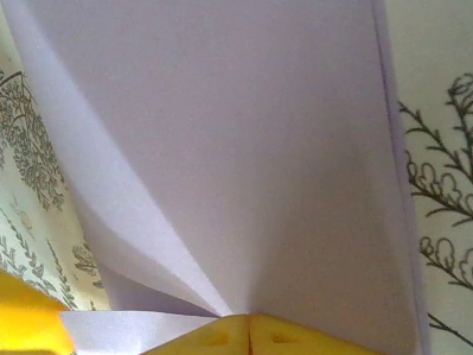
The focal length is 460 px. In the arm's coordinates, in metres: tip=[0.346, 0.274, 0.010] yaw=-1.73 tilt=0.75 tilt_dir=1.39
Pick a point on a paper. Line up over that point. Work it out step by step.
Paper: at (198, 11)
Going straight down, the gripper lands at: (255, 334)
Gap right in the image ~ -0.009 m
Gap up in the image ~ 0.061 m
Image right, in the arm's axes = (cos(yaw), sin(yaw)) = (cos(-1.73), sin(-1.73)) = (-0.159, -0.987)
Image up, in the arm's axes = (-sin(yaw), cos(yaw)) = (0.987, -0.159)
Move = gap right * image right + gap up * image up = -0.009 * (-0.159, -0.987) + 0.061 * (0.987, -0.159) = (0.062, -0.001) m
Target = tip + move = (0.346, 0.274) + (0.062, -0.001) = (0.408, 0.273) m
Length of the move = sqrt(0.062**2 + (-0.001)**2) = 0.062 m
Lined up to begin with (within 0.02 m)? 0.062 >= 0.02, so no
